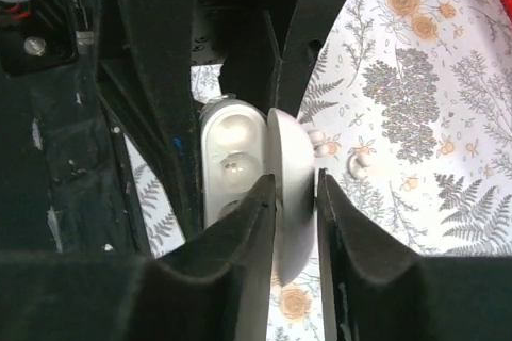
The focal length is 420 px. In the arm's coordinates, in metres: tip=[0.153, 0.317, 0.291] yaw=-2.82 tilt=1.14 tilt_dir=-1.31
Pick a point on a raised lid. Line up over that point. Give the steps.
Raised lid: pixel (295, 148)
Where the gripper would land: (296, 183)
Offset right in the picture ≈ -0.003 m
Offset up in the picture ≈ 0.008 m
Picture right, in the arm's axes = (cos(yaw), sin(yaw)) = (cos(-2.82), sin(-2.82)) = (-0.949, -0.316)
Picture up, in the arm's axes = (-sin(yaw), cos(yaw)) = (0.316, -0.949)
Move = offset right × picture right + offset up × picture up = -0.003 × (-0.949, -0.316) + 0.008 × (0.316, -0.949) = (0.005, -0.007) m
Target = tip + move = (0.153, 0.317) + (0.005, -0.007) = (0.158, 0.310) m
Length of the move = √(0.005² + (-0.007)²) = 0.009 m
Lined up before the move (within 0.02 m)? 0.009 < 0.02, so yes
